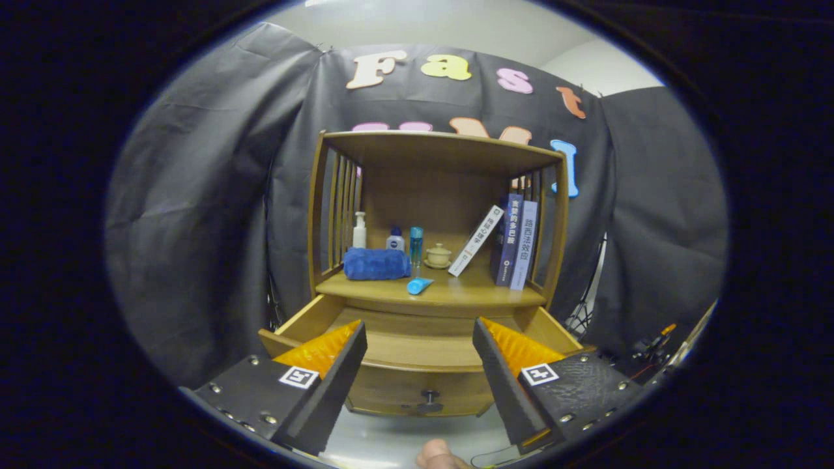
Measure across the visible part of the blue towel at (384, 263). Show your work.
True size ≈ 17.1 cm
Opposite edges: (343, 263), (410, 263)
Size in the image = 410 - 343 = 67 px
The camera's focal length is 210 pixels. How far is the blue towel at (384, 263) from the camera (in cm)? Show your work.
Distance = focal length × true size / size in the image = 210 × 17.1 / 67 = 53.6 cm
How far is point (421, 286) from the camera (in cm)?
44.9
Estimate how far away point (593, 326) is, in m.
0.919
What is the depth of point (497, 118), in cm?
74.3
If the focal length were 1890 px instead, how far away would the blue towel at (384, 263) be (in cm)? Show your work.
Distance = focal length × true size / size in the image = 1890 × 17.1 / 67 = 482.4 cm
